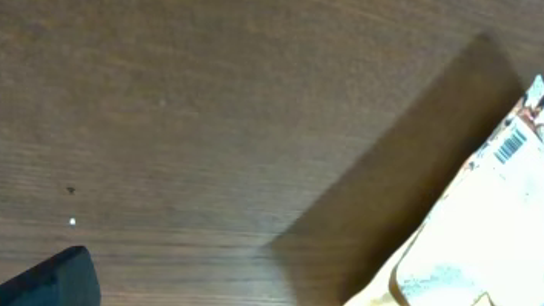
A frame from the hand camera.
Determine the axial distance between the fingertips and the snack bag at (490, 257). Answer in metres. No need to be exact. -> 0.17 m.
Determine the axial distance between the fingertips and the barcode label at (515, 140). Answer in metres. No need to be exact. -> 0.20 m.
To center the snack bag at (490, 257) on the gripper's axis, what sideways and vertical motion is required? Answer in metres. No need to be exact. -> Right 0.09 m / down 0.16 m.
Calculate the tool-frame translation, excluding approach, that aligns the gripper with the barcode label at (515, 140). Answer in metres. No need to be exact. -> Right 0.11 m / down 0.10 m.
